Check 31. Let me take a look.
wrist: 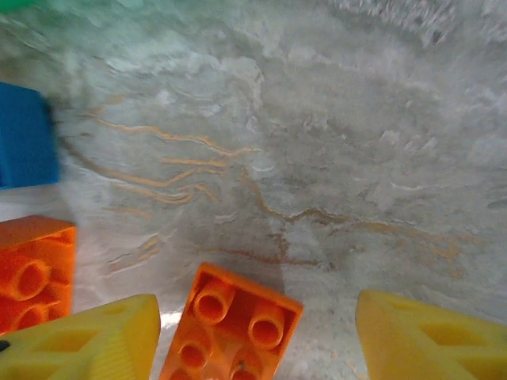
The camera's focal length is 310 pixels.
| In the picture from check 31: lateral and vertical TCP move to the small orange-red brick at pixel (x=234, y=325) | Left: 0.8 centimetres, down: 0.8 centimetres |
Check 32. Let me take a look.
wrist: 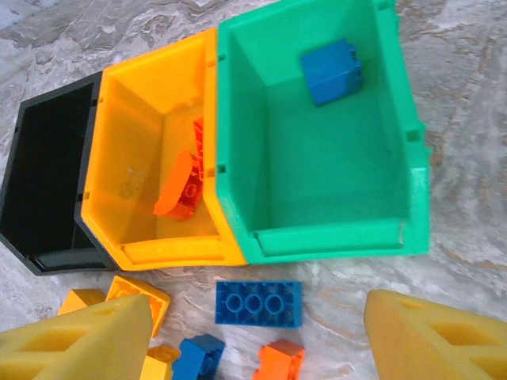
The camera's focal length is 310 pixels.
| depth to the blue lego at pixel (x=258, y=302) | 23.4 centimetres |
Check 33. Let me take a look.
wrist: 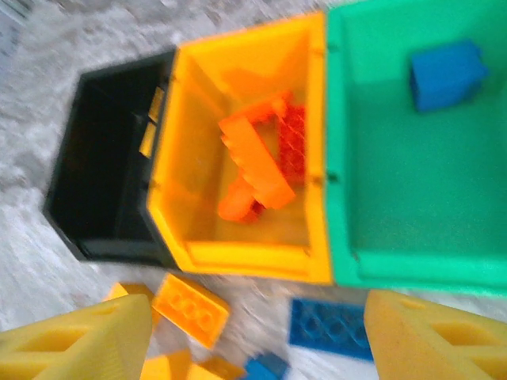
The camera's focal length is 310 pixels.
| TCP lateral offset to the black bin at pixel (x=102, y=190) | Left: 15.5 centimetres |
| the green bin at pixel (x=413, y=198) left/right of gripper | Right |
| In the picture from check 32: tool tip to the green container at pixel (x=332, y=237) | 11.6 centimetres |
